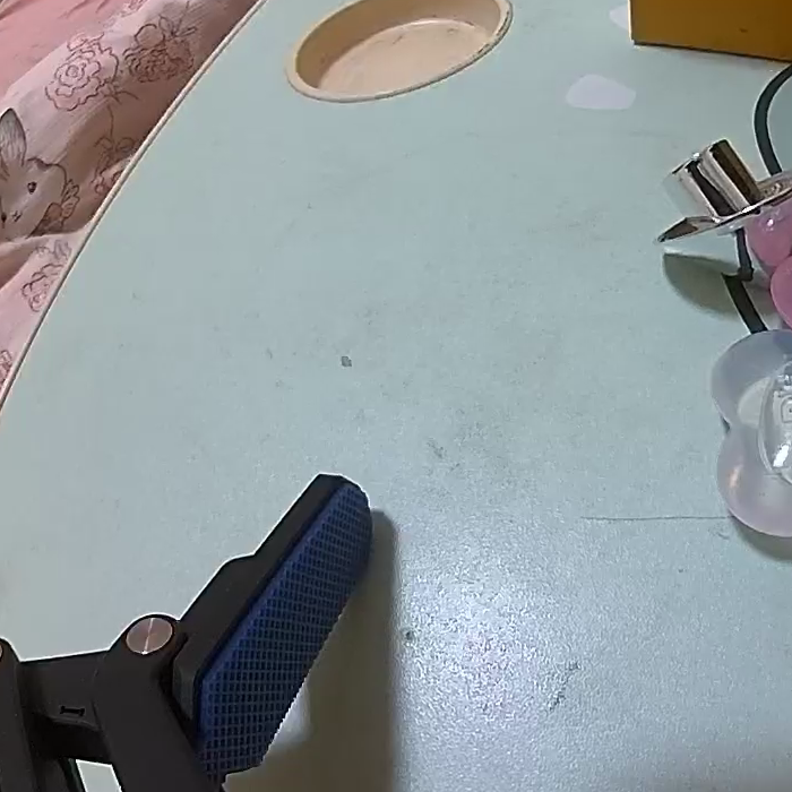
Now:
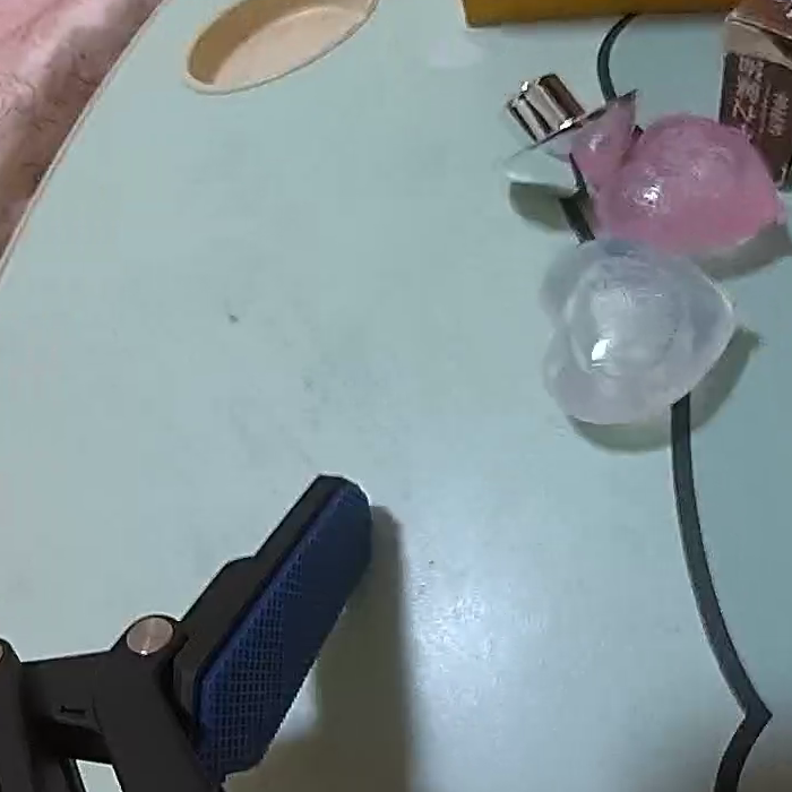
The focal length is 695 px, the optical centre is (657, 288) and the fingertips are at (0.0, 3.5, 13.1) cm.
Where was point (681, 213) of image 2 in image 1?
out of view
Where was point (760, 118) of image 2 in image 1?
out of view
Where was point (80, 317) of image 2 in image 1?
[173, 327]
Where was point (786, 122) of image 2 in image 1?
out of view
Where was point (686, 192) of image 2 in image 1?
out of view
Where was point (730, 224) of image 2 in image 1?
out of view
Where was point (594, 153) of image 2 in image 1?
[770, 232]
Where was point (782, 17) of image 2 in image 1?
out of view
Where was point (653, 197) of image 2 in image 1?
out of view
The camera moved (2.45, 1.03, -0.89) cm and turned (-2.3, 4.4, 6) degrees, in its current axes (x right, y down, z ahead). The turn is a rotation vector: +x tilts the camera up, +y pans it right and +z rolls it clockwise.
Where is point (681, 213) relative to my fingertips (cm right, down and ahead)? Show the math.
Match in image 1: out of view, so can't triangulate
Estimated depth ≈ 13.7 cm
Right of the camera = (x − centre x) × depth / focal length = (681 − 657) × 13.7 / 695 = 0.5 cm
Down from the camera = (y − centre y) × depth / focal length = (213 − 288) × 13.7 / 695 = -1.5 cm
Offset = (right, down, depth) − fingertips = (0.5, -1.5, 13.7) − (0.0, 3.5, 13.1) = (0.5, -5.0, 0.6) cm
Between the fingers? no
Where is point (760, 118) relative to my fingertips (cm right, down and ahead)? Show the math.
Match in image 1: out of view, so can't triangulate
Estimated depth ≈ 15.0 cm
Right of the camera ≈ 2.3 cm
Down from the camera ≈ -3.8 cm
Offset = (right, down, depth) − fingertips = (2.3, -3.8, 15.0) − (0.0, 3.5, 13.1) = (2.3, -7.3, 1.9) cm
Between the fingers? no
